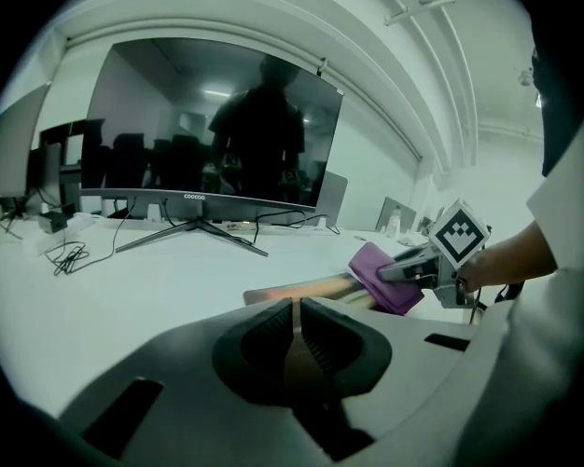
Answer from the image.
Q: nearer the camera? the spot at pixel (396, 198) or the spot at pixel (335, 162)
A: the spot at pixel (335, 162)
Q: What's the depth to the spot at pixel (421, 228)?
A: roughly 148 centimeters
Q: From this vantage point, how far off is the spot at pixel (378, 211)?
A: roughly 125 centimeters
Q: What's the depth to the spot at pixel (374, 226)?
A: roughly 131 centimeters
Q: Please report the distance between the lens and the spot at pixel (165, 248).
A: roughly 24 centimeters
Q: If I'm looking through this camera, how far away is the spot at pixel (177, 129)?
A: roughly 19 centimeters
